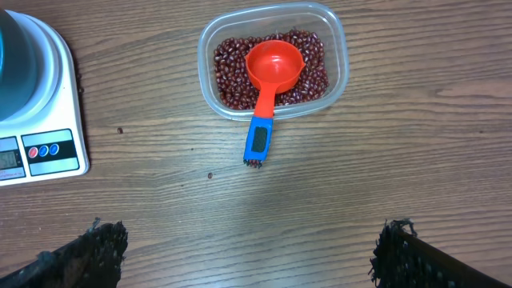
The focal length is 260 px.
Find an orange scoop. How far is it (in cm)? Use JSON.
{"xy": [274, 61], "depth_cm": 31.6}
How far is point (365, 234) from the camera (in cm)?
34.6
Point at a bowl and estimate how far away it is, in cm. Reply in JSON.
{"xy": [258, 21], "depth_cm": 28.9}
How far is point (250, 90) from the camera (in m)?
0.314
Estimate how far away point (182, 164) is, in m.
0.353
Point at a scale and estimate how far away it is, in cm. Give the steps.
Location: (43, 154)
Edges: (44, 23), (44, 179)
Size in the image = 179 - 23 = 156 px
True size ≈ 20.4 cm
Depth = focal length · true size / size in the image = 260 · 20.4 / 156 = 34.0 cm
